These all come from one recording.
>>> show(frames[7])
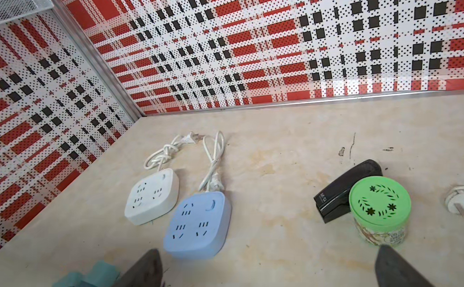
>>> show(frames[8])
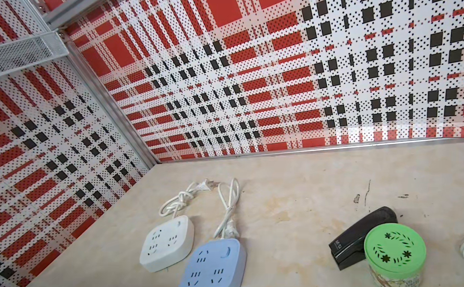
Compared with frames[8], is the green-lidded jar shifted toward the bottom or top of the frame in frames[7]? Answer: top
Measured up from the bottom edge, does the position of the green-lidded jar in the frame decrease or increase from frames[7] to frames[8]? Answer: decrease
